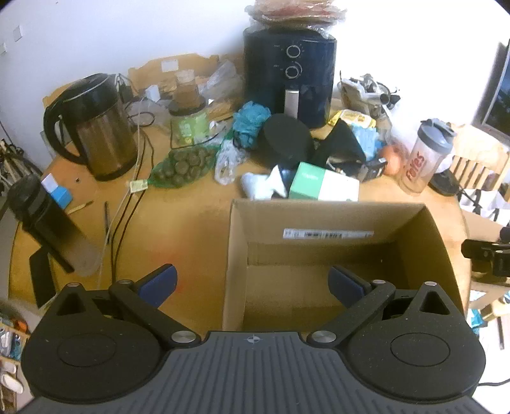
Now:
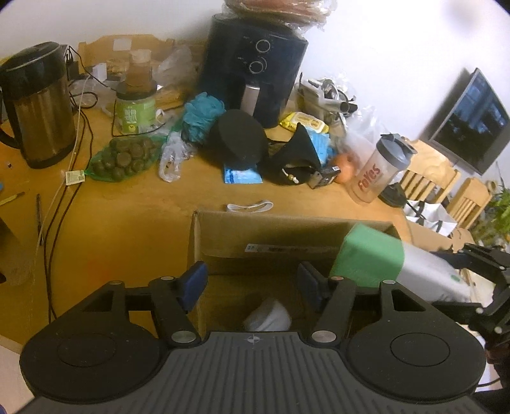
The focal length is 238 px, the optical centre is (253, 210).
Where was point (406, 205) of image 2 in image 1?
[463, 195]
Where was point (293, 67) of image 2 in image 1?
[328, 66]
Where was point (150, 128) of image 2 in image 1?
[205, 139]
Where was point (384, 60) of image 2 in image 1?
[421, 46]
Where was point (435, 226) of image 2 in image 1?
[493, 215]
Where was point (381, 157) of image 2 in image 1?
[422, 144]
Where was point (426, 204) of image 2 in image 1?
[483, 192]
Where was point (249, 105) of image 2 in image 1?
[292, 108]
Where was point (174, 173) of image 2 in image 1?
[229, 177]
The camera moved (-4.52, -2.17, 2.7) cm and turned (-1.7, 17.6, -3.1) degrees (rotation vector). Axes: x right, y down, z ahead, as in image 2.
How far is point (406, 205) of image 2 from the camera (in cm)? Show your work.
Same point in image 1: (463, 195)
Lens distortion: too large to triangulate
Estimated depth ≈ 77.5 cm
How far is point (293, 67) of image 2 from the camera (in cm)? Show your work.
Same point in image 1: (328, 66)
Lens distortion: too large to triangulate
Estimated depth ≈ 47.0 cm
